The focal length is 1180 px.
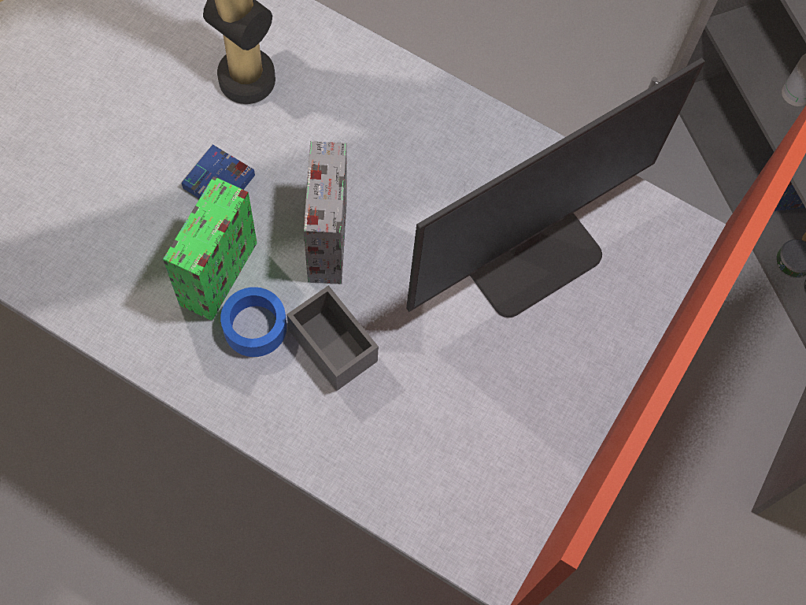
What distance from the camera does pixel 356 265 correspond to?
2027 mm

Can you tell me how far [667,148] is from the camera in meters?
2.877

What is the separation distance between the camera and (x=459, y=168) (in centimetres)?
210.6

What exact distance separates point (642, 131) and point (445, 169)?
393mm

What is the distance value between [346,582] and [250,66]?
1078mm

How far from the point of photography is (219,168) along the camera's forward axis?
2.060m

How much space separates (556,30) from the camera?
9.817 feet

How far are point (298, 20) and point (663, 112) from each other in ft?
2.445

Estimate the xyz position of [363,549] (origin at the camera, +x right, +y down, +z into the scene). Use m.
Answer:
(-0.084, 0.519, 2.484)

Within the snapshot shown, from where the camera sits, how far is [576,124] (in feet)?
9.489

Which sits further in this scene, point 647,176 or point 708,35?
point 647,176

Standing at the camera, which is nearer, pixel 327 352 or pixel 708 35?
pixel 327 352

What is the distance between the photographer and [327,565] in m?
2.468

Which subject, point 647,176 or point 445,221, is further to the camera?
point 647,176

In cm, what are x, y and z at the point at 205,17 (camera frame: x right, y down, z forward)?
(-33.0, -47.4, 196.7)

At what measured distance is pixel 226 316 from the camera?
193.1 cm

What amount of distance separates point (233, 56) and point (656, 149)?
0.738 metres
